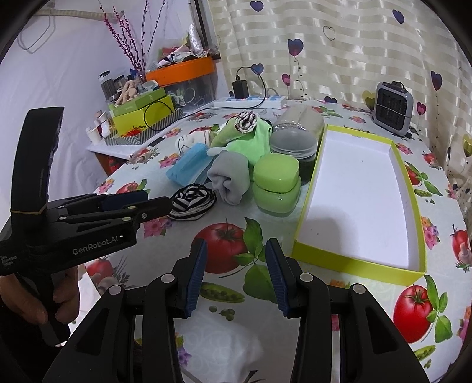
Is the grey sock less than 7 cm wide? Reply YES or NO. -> YES
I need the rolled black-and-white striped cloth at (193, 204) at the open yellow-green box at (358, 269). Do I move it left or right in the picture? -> Right
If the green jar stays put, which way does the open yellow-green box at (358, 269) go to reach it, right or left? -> Left
